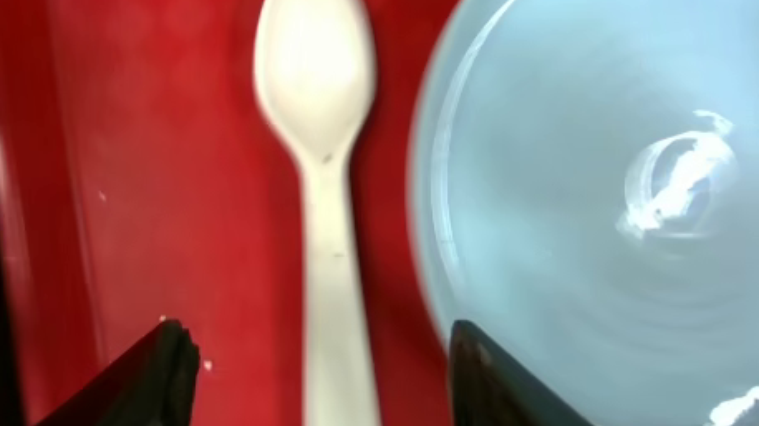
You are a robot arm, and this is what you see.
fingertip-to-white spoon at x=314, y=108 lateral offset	0.2 cm to the left
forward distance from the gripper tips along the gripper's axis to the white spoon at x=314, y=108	8.1 cm
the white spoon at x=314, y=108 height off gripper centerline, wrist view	1.4 cm up
